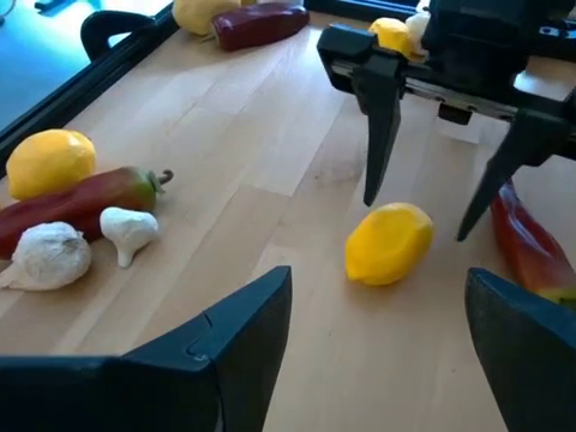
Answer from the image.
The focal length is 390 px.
[request] Someone behind the camera is looking at the pepper @ (529, 246). Which way should they turn their head to see the lemon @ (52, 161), left or right?
[a] left [b] right
[reply] [a] left
[request] If you slide a sheet of paper up over the printed photo from its bottom edge, which of the pepper @ (529, 246) or the lemon gets hidden first?
[a] the lemon [b] the pepper
[reply] [b] the pepper
[request] If this camera image were flipped horizontally once, which side of the lemon would the pepper @ (529, 246) be on: left or right?
[a] right [b] left
[reply] [b] left
